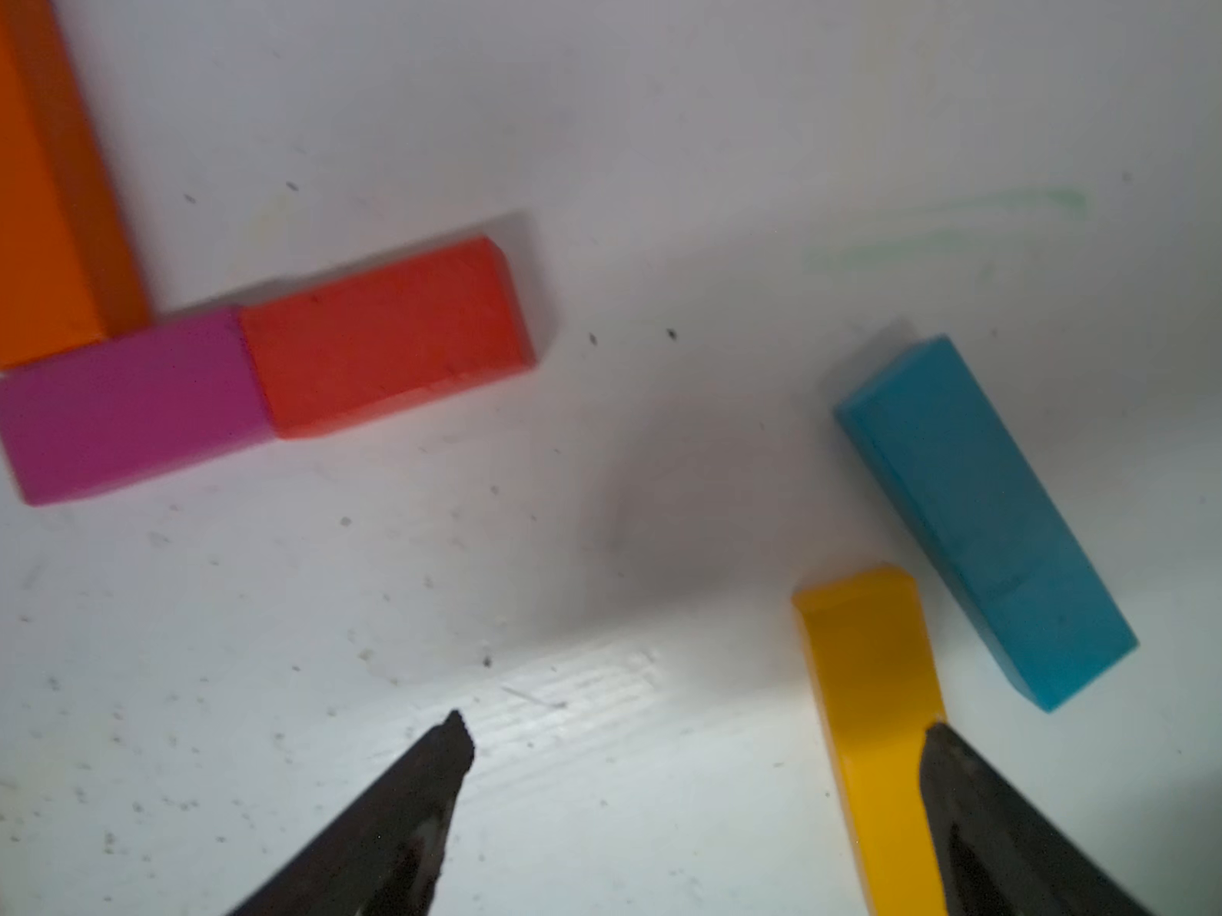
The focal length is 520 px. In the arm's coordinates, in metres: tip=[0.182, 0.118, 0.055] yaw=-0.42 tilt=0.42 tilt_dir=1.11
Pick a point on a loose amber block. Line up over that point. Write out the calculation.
Loose amber block: pixel (873, 678)
Where the gripper would land: (677, 648)
Error right in the picture ≈ 0.049 m
Error up in the picture ≈ -0.002 m
Picture right, in the arm's axes = (cos(yaw), sin(yaw)) = (cos(-0.42), sin(-0.42)) = (0.913, -0.408)
Picture up, in the arm's axes = (-sin(yaw), cos(yaw)) = (0.408, 0.913)
Move = error right × picture right + error up × picture up = 0.049 × (0.913, -0.408) + (-0.002) × (0.408, 0.913) = (0.044, -0.022) m
Goal = tip + move = (0.182, 0.118) + (0.044, -0.022) = (0.226, 0.096) m
Distance to move = √(0.044² + (-0.022)²) = 0.049 m
Lined up before the move (within 0.02 m)? 0.049 ≥ 0.02, so no
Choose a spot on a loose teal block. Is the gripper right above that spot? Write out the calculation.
Loose teal block: pixel (981, 520)
Where the gripper would land: (677, 648)
Error right in the picture ≈ 0.073 m
Error up in the picture ≈ 0.036 m
Picture right, in the arm's axes = (cos(yaw), sin(yaw)) = (cos(-0.42), sin(-0.42)) = (0.913, -0.408)
Picture up, in the arm's axes = (-sin(yaw), cos(yaw)) = (0.408, 0.913)
Move = error right × picture right + error up × picture up = 0.073 × (0.913, -0.408) + 0.036 × (0.408, 0.913) = (0.081, 0.003) m
Goal = tip + move = (0.182, 0.118) + (0.081, 0.003) = (0.263, 0.121) m
Distance to move = √(0.081² + 0.003²) = 0.081 m
Lined up (within 0.02 m)? 0.081 ≥ 0.02, so no
